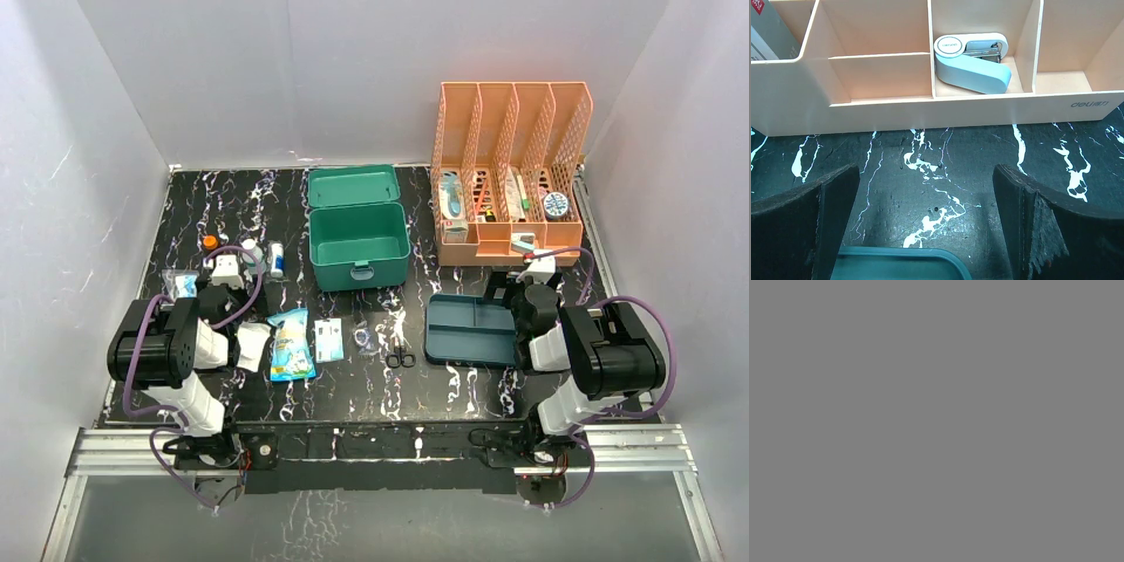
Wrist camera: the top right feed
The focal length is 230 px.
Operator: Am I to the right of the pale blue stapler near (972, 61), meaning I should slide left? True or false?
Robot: false
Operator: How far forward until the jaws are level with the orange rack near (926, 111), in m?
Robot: 0.059 meters
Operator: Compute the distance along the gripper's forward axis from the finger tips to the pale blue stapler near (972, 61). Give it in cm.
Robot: 8.3 centimeters
